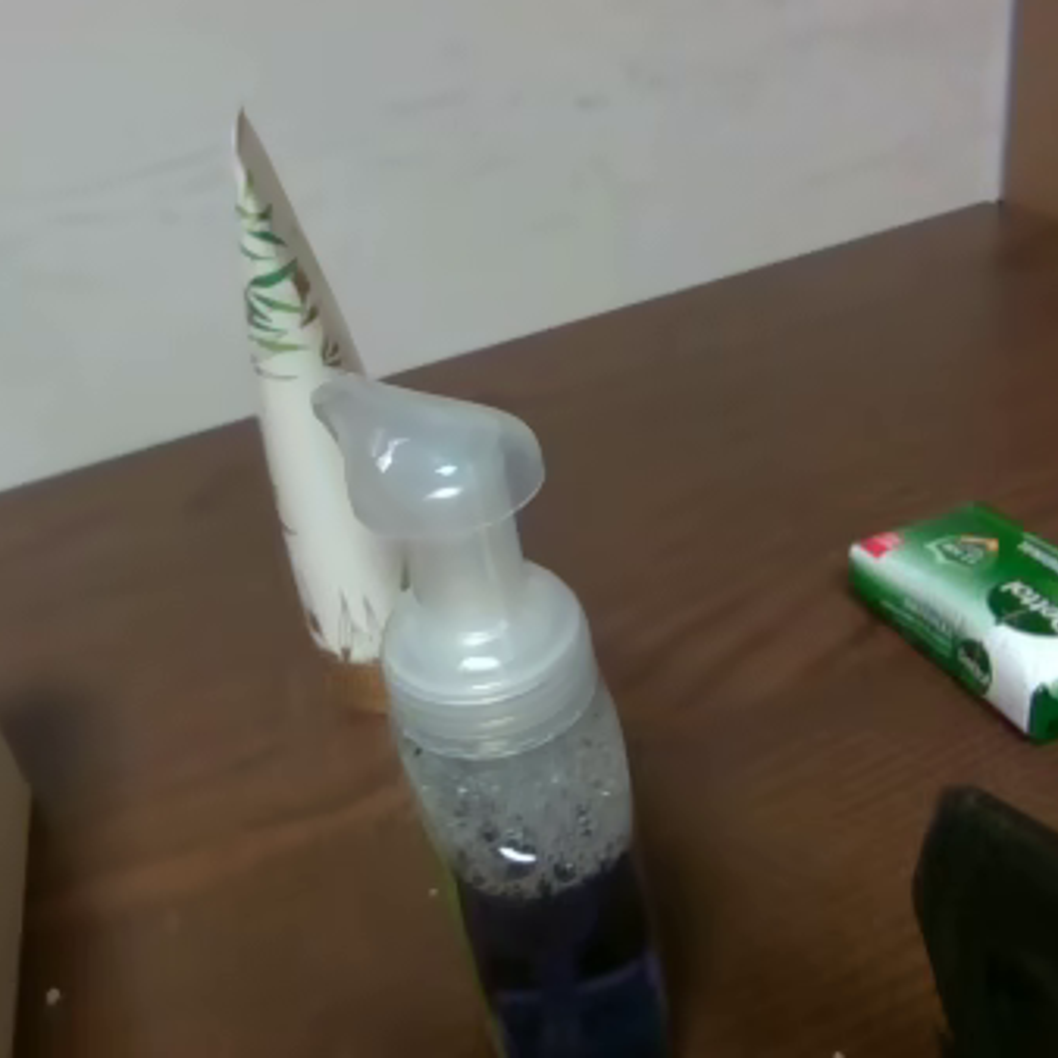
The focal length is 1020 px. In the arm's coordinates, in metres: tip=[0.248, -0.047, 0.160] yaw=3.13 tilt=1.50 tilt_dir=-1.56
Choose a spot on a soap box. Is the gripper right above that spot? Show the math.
Soap box: pixel (1043, 633)
Going straight down, the gripper lands: below the picture
Error right in the picture: about 0.153 m
Error up in the picture: about 0.178 m
Picture right, in the arm's axes = (cos(yaw), sin(yaw)) = (cos(3.13), sin(3.13)) = (-1.000, 0.012)
Picture up, in the arm's axes = (-sin(yaw), cos(yaw)) = (-0.012, -1.000)
Move = error right * picture right + error up * picture up = 0.153 * (-1.000, 0.012) + 0.178 * (-0.012, -1.000) = (-0.155, -0.176) m
Goal = tip + move = (0.248, -0.047) + (-0.155, -0.176) = (0.093, -0.223) m
Length of the move = sqrt((-0.155)^2 + (-0.176)^2) = 0.235 m
Lined up (within 0.02 m)? 0.235 >= 0.02, so no
